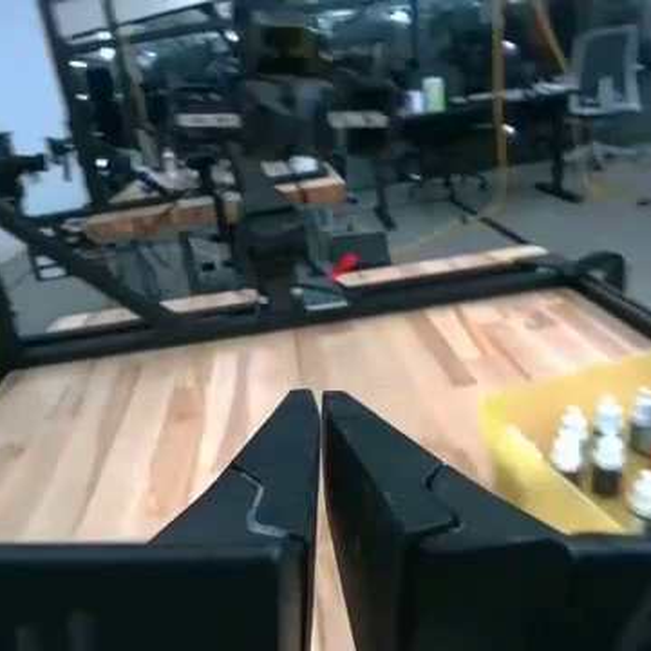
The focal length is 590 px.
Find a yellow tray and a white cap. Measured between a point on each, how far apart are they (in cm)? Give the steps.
Yellow tray: pixel (525, 407), depth ~ 41.7 cm
White cap: pixel (646, 498), depth ~ 33.9 cm
Gap across the image ~ 5.5 cm
Depth gap = 41.7 - 33.9 = 7.8 cm
Distance = sqrt(gap across the image**2 + depth gap**2) = sqrt(5.5**2 + 7.8**2) = 9.5 cm
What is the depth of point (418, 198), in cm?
472.1
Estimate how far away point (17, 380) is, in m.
0.74
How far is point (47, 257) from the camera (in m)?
0.72
